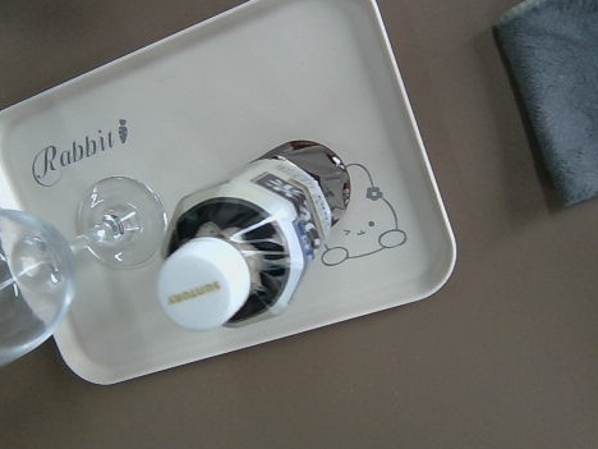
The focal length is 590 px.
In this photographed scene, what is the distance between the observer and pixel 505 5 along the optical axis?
1.169ft

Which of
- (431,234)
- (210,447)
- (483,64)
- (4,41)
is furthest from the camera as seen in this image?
(210,447)

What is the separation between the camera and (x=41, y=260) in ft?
0.95

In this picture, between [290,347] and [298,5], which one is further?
[290,347]

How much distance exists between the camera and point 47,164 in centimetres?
43.6

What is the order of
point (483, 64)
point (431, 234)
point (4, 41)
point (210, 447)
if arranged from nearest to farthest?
point (483, 64) < point (431, 234) < point (4, 41) < point (210, 447)

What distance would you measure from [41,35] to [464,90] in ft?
0.97

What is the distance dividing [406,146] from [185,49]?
0.16 metres

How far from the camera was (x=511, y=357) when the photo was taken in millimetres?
405

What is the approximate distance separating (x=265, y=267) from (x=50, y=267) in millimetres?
129

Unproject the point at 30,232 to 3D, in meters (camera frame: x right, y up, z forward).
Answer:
(-0.135, -0.004, 0.293)

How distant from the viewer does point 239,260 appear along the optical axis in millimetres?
217

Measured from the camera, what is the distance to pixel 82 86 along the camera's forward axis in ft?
1.36

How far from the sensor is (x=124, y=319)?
45.3 cm

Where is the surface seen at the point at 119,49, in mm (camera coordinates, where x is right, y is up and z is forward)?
(-126, 123, 406)

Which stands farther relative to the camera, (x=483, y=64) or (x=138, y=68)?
(x=138, y=68)

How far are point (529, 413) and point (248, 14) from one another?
0.33 m

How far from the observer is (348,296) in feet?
1.36

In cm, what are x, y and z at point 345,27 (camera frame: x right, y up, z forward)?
(3.0, 12.6, 37.4)

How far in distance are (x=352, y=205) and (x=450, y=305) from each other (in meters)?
0.09

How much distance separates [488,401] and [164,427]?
0.805 feet

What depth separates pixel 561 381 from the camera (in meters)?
0.40
